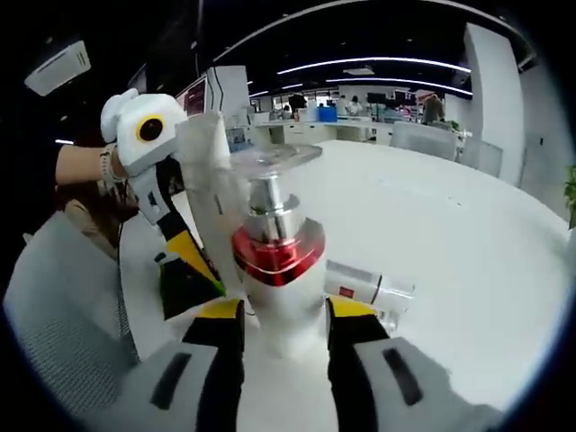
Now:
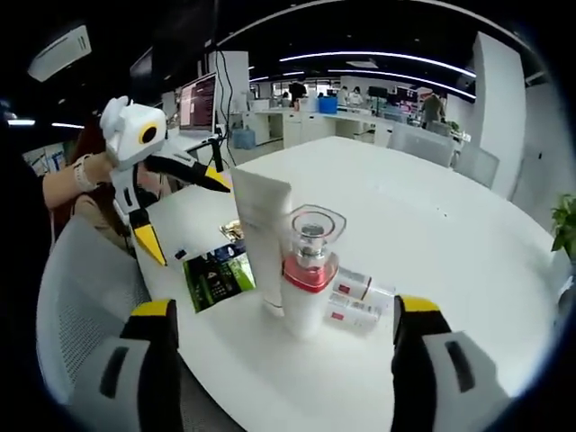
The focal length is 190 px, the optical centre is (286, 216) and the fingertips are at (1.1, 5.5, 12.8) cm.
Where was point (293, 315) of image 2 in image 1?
[266, 324]
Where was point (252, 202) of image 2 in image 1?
[195, 157]
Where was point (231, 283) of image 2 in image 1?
[207, 287]
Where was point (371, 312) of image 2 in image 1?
[385, 320]
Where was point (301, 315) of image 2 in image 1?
[273, 323]
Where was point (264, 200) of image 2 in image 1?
[204, 151]
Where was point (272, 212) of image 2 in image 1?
[208, 164]
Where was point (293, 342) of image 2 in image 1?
[278, 362]
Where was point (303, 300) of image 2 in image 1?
[265, 296]
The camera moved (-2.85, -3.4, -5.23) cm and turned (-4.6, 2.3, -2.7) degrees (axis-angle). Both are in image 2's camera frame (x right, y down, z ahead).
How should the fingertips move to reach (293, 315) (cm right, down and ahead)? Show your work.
Match in image 1: (266, 324)
Lens distortion: too large to triangulate
Estimated depth ≈ 16.7 cm
Right of the camera ≈ 0.7 cm
Down from the camera ≈ 9.7 cm
Offset = (right, down, depth) − fingertips = (0.7, 9.7, 16.7) − (1.1, 5.5, 12.8) = (-0.4, 4.2, 3.9) cm
Is that point where the fingertips would close? no
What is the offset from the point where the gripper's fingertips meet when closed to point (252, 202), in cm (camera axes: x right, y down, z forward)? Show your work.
Match in image 1: (195, 157)
Lens distortion: too large to triangulate
Estimated depth ≈ 14.2 cm
Right of the camera = (x − centre x) × depth / focal length = (252 − 286) × 14.2 / 190 = -2.5 cm
Down from the camera = (y − centre y) × depth / focal length = (202 − 216) × 14.2 / 190 = -1.0 cm
Offset = (right, down, depth) − fingertips = (-2.5, -1.0, 14.2) − (1.1, 5.5, 12.8) = (-3.6, -6.5, 1.4) cm
Is that point where the fingertips would close? no
